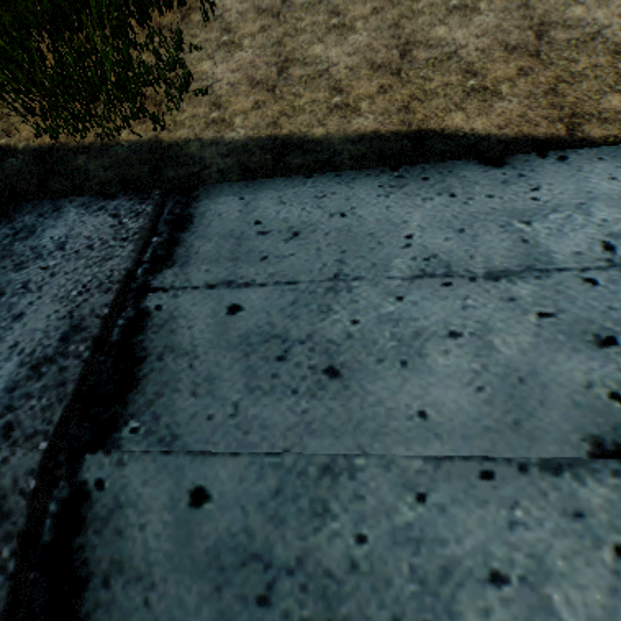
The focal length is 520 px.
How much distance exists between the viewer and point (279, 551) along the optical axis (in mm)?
2049

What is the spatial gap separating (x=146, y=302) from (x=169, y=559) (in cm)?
143

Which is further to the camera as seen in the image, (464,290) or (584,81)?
(584,81)

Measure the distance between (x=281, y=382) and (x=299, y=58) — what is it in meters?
3.15

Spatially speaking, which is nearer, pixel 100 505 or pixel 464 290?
pixel 100 505

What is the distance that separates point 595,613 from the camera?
1890 mm

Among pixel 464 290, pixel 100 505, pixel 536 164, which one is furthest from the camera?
pixel 536 164

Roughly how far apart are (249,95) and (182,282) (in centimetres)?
203

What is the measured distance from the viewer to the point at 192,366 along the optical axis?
2.59m

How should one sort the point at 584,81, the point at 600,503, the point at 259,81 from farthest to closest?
1. the point at 259,81
2. the point at 584,81
3. the point at 600,503

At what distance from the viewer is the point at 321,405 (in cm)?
236

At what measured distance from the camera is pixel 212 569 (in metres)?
2.04

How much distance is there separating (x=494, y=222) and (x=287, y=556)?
7.07 feet

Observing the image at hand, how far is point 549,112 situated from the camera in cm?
379

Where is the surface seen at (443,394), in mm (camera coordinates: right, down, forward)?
(550, 351, 2355)

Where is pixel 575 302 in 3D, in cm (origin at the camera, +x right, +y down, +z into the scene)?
(124, -5, 266)

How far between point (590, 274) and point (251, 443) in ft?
6.14

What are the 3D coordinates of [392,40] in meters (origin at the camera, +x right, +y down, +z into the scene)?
(0.65, -2.25, 4.34)

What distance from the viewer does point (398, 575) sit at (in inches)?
78.0

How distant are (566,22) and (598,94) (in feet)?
2.67

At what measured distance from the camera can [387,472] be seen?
2.14m

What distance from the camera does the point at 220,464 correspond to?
87.2 inches

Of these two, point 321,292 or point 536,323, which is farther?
point 321,292
